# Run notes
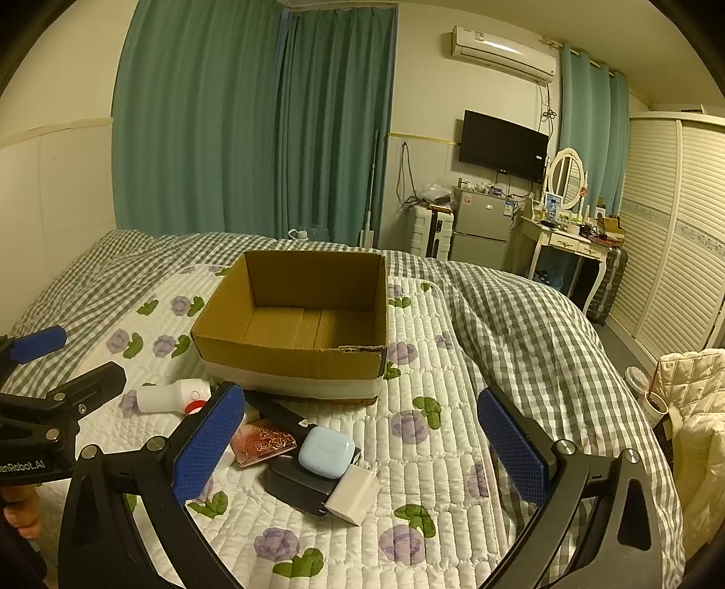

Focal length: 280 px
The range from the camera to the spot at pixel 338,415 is 12.7 inches.
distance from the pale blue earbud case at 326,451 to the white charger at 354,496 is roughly 2.0 inches
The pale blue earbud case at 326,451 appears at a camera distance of 9.0 inches.
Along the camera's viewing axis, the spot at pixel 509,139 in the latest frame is 64.9 inches out.
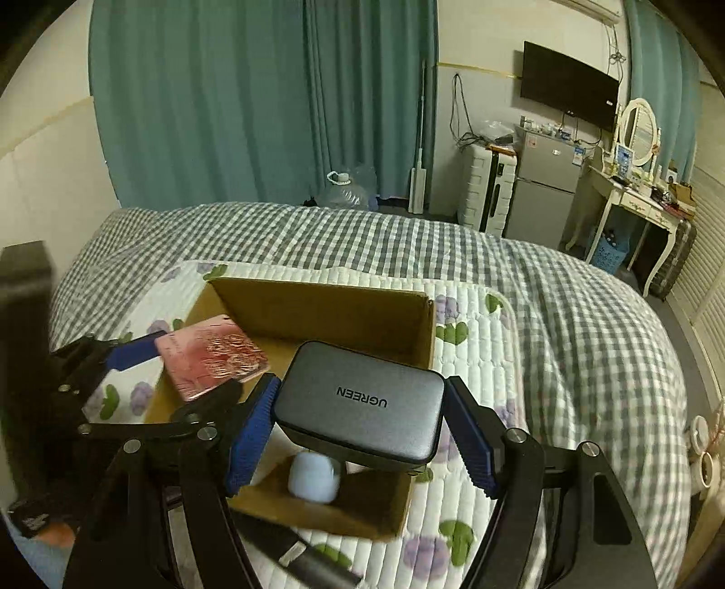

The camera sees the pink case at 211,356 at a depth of 6.5 inches.
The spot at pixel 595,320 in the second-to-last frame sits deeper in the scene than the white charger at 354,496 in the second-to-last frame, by 61.9 inches.
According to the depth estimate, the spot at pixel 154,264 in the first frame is 20.0 inches from the camera.
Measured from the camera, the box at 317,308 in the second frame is 10.2 inches away.
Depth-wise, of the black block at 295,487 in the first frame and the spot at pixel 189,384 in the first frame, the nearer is the black block at 295,487 in the first frame.
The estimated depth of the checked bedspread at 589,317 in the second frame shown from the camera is 10.2 inches.
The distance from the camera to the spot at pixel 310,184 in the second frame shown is 79.0 inches.
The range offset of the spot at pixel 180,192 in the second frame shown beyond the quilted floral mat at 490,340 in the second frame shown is 25.8 inches.
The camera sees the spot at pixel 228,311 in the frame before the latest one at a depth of 13.9 inches.
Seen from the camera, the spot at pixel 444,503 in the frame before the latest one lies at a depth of 8.3 inches.
